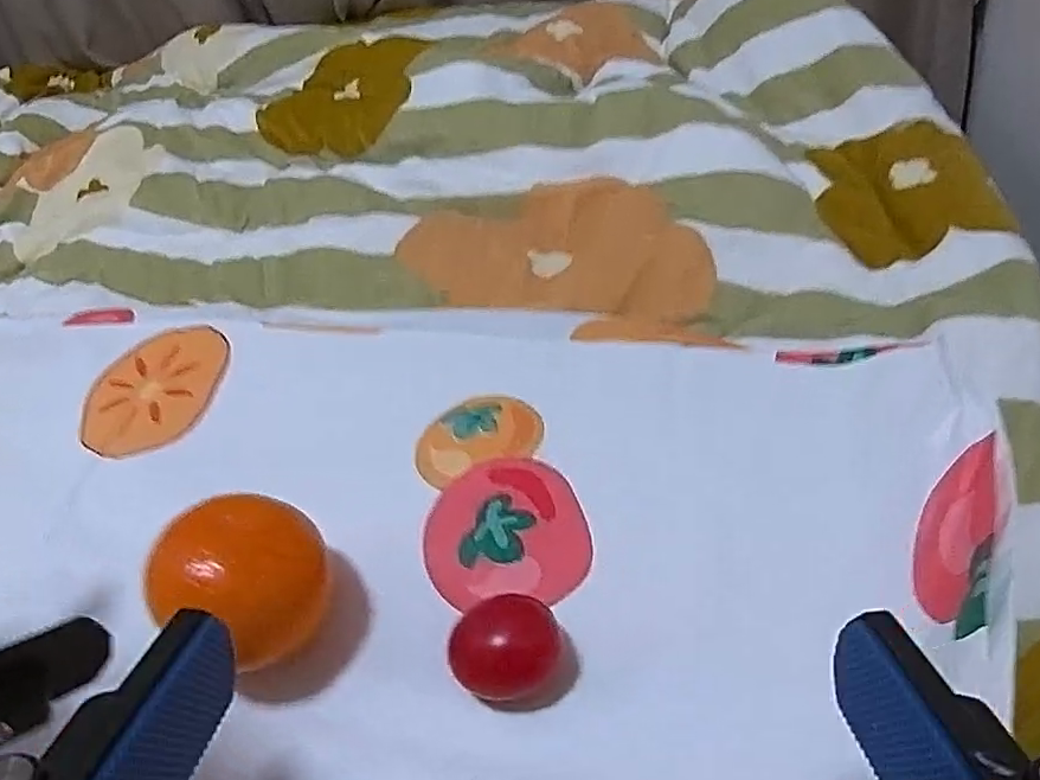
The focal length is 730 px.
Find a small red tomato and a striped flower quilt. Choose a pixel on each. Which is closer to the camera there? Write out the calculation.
Small red tomato: pixel (508, 647), depth ≈ 19.5 cm
Striped flower quilt: pixel (526, 173), depth ≈ 69.9 cm
Comparison: 19.5 < 69.9
Closer: small red tomato
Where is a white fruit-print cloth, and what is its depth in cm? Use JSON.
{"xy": [704, 730], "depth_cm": 19.4}
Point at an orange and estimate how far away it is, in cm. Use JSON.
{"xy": [238, 579], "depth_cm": 19.5}
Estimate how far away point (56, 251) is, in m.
0.793
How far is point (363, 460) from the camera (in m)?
0.277
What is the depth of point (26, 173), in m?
0.933
